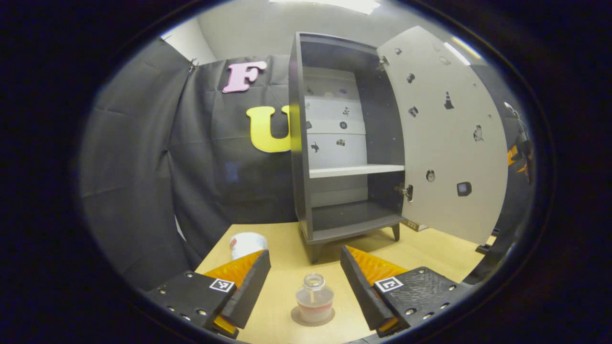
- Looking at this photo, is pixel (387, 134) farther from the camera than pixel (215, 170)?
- nope
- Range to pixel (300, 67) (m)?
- 0.331m
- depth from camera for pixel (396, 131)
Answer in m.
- 0.482m
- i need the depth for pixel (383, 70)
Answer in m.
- 0.429m
